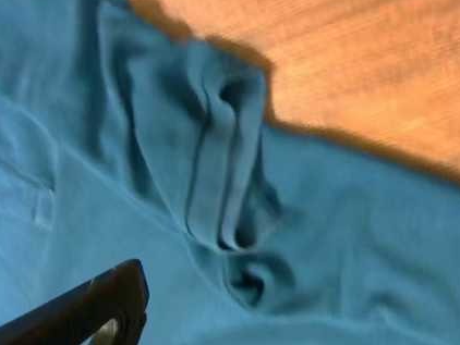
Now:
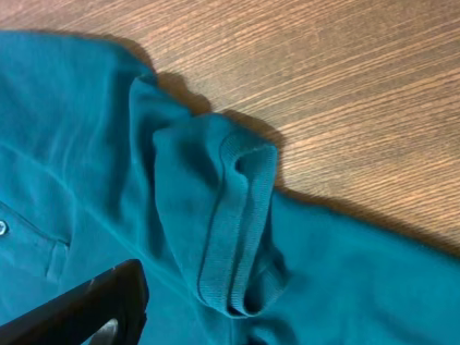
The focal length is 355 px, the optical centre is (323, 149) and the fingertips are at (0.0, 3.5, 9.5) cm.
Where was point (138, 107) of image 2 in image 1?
[110, 33]
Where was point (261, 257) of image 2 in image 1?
[251, 192]
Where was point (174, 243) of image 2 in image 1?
[160, 179]
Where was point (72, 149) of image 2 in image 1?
[42, 83]
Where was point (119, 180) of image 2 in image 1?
[96, 115]
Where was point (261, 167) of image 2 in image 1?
[248, 96]
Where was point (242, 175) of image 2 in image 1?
[228, 105]
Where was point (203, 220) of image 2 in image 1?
[188, 154]
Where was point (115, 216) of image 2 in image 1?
[96, 154]
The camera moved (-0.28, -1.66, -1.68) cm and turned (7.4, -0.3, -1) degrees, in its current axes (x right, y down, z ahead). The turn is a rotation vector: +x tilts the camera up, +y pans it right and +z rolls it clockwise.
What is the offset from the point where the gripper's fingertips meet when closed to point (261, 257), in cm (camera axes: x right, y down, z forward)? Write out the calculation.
Same point in image 1: (251, 192)
Lens distortion: small
With the camera's turn undone = (251, 192) rotated by (-7.4, 0.3, 1) degrees = (250, 238)
Parallax in y = 238 - 257 = -19 px
Pixels from centre = 238 - 149 = 89 px
Depth = (focal length * move down - pixels from centre * move ahead) / parallax = (355 * (-1.66) - 89 * (-1.68)) / (-19) = (-589.3 - (-149.52)) / (-19) = -439.78 / (-19) = 23.1 cm
Right of the camera = (x - centre x) * depth / focal length = (261 - 323) * 23.1 / 355 = -4.0 cm
Down from the camera = (y - centre y) * depth / focal length = (257 - 149) * 23.1 / 355 = 7.0 cm
Offset = (right, down, depth) - fingertips = (-4.0, 7.0, 23.1) - (0.0, 3.5, 9.5) = (-4.0, 3.5, 13.6) cm
If I closed now, would that point be between the fingertips? no
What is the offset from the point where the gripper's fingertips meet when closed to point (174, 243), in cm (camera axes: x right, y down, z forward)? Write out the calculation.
Same point in image 1: (160, 179)
Lens distortion: small
With the camera's turn undone = (160, 179) rotated by (-7.4, 0.3, 1) degrees = (158, 223)
Parallax in y = 223 - 243 = -20 px
Pixels from centre = 223 - 149 = 74 px
Depth = (focal length * move down - pixels from centre * move ahead) / parallax = (355 * (-1.66) - 74 * (-1.68)) / (-20) = (-589.3 - (-124.32)) / (-20) = -464.98 / (-20) = 23.2 cm
Right of the camera = (x - centre x) * depth / focal length = (174 - 323) * 23.2 / 355 = -9.7 cm
Down from the camera = (y - centre y) * depth / focal length = (243 - 149) * 23.2 / 355 = 6.1 cm
Offset = (right, down, depth) - fingertips = (-9.7, 6.1, 23.2) - (0.0, 3.5, 9.5) = (-9.7, 2.6, 13.7) cm
If I closed now, would that point be between the fingertips? no
